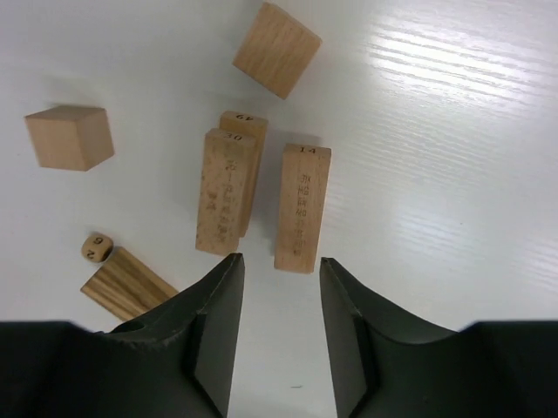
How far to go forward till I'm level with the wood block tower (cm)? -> 5.4
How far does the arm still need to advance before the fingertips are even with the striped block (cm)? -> 4.1
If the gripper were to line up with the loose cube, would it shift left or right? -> left
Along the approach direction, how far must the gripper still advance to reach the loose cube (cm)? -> 7.3
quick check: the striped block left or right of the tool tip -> left
